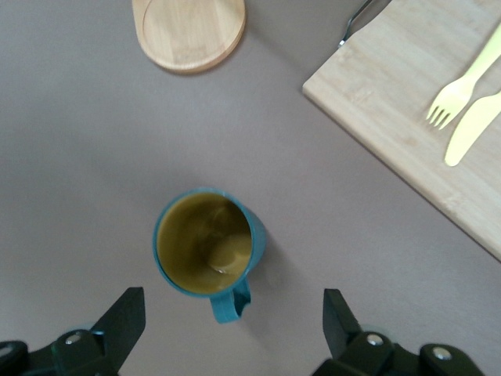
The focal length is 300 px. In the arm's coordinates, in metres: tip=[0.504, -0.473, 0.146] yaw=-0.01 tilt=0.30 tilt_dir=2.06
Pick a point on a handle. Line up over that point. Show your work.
Handle: pixel (228, 305)
Going straight down, the gripper lands at: (266, 276)
Error right in the picture ~ -0.021 m
Error up in the picture ~ -0.013 m
Picture right, in the arm's axes = (cos(yaw), sin(yaw)) = (cos(-0.01), sin(-0.01)) = (1.000, -0.010)
Picture up, in the arm's axes = (-sin(yaw), cos(yaw)) = (0.010, 1.000)
Move = error right * picture right + error up * picture up = -0.021 * (1.000, -0.010) + (-0.013) * (0.010, 1.000) = (-0.021, -0.013) m
Goal = tip + move = (0.504, -0.473) + (-0.021, -0.013) = (0.483, -0.486) m
Length of the move = sqrt((-0.021)**2 + (-0.013)**2) = 0.025 m
Lined up already (within 0.02 m)? 0.025 >= 0.02, so no
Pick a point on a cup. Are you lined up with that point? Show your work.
Cup: pixel (209, 240)
Going straight down, the gripper lands at: (266, 276)
Error right in the picture ~ -0.061 m
Error up in the picture ~ 0.038 m
Picture right, in the arm's axes = (cos(yaw), sin(yaw)) = (cos(-0.01), sin(-0.01)) = (1.000, -0.010)
Picture up, in the arm's axes = (-sin(yaw), cos(yaw)) = (0.010, 1.000)
Move = error right * picture right + error up * picture up = -0.061 * (1.000, -0.010) + 0.038 * (0.010, 1.000) = (-0.061, 0.039) m
Goal = tip + move = (0.504, -0.473) + (-0.061, 0.039) = (0.443, -0.434) m
Length of the move = sqrt((-0.061)**2 + 0.039**2) = 0.072 m
Lined up (within 0.02 m)? 0.072 >= 0.02, so no
